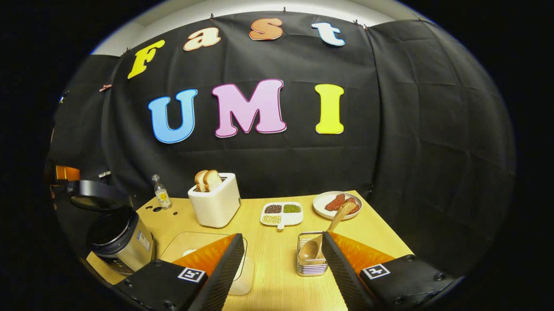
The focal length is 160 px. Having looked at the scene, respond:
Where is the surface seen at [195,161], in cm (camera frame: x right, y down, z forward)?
(-44.6, 2.9, 78.5)

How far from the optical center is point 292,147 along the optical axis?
2.665 ft

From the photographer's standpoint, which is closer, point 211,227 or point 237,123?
point 211,227

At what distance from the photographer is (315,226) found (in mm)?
482

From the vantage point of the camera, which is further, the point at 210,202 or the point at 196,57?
the point at 196,57

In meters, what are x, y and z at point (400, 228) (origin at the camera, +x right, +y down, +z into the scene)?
(0.774, 0.498, 0.658)

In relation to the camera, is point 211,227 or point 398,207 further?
point 398,207

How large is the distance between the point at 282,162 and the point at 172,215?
64.0cm

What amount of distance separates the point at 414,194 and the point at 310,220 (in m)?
0.66

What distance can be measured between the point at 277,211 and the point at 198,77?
85.9 centimetres

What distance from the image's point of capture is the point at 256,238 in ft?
1.45

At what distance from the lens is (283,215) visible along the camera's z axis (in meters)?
0.56

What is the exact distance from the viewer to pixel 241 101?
0.74m

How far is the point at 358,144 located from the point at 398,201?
478mm

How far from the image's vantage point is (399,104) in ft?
2.25

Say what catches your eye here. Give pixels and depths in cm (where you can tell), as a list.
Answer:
- divided grain dish [282,213]: 56.8 cm
- pale container [245,273]: 27.3 cm
- plate [320,204]: 61.0 cm
- wooden spoon [327,231]
- chopstick holder [311,270]: 26.4 cm

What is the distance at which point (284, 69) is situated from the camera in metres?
0.74

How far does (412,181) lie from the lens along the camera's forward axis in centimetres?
63.9
